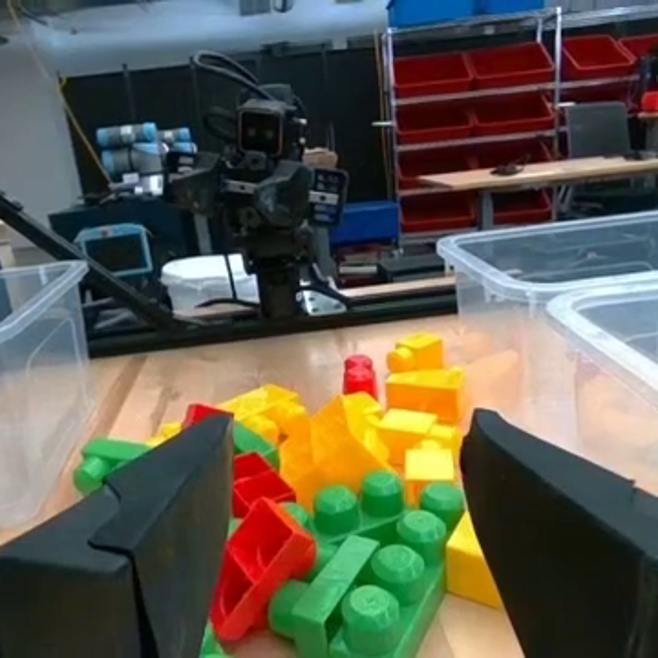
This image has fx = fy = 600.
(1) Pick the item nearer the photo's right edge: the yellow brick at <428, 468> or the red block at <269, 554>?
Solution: The yellow brick
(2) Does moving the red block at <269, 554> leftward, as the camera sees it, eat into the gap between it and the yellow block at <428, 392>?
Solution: No
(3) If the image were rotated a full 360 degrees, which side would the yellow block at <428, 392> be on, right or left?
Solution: Right
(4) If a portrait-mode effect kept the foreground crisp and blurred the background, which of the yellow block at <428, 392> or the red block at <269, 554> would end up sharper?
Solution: The red block
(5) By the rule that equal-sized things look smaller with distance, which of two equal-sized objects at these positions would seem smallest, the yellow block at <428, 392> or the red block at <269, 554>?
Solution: The yellow block
